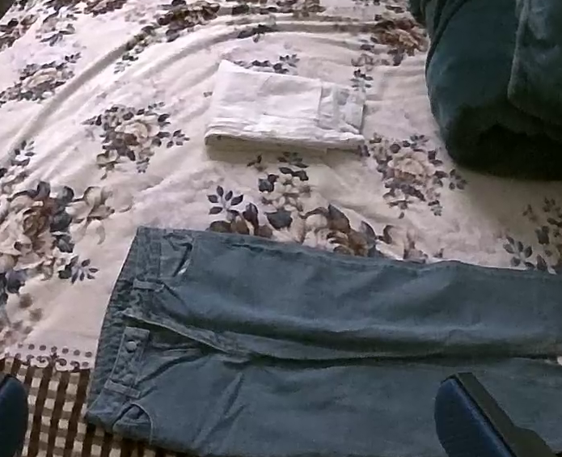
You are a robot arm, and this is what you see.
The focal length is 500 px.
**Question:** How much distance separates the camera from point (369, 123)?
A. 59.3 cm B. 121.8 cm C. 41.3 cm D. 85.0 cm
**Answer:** B

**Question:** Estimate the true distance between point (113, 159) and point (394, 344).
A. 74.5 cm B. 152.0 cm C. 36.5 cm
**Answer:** A

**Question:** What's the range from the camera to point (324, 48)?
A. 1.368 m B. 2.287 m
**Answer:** A

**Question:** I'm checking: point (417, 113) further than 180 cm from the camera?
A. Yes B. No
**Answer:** B

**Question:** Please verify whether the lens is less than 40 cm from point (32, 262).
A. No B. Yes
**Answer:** A

